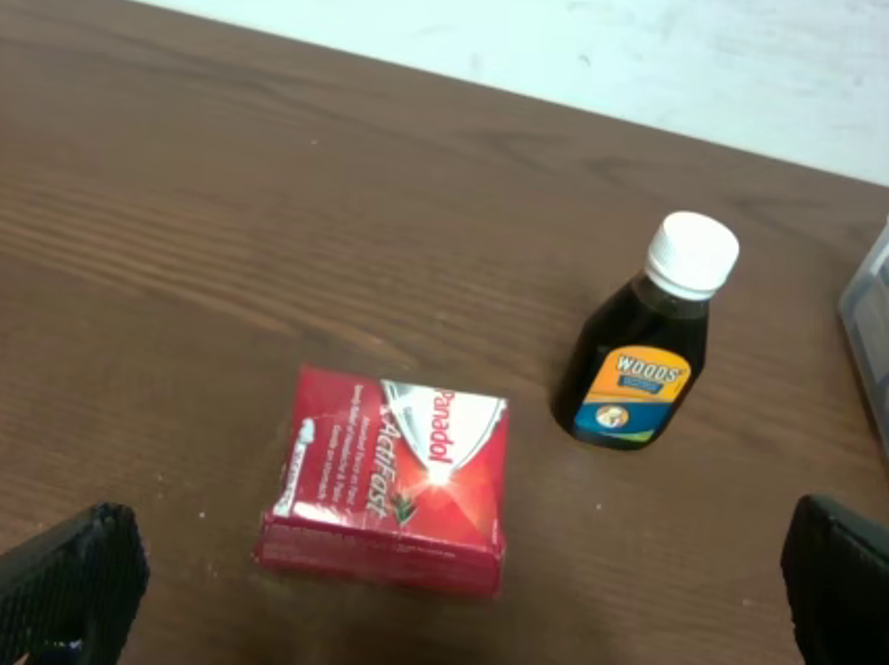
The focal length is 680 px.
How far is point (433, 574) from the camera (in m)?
0.240
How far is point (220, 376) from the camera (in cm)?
30.3
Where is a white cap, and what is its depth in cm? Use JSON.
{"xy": [695, 244], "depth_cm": 25.1}
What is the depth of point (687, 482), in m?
0.305
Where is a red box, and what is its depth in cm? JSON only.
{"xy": [385, 513], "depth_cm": 23.1}
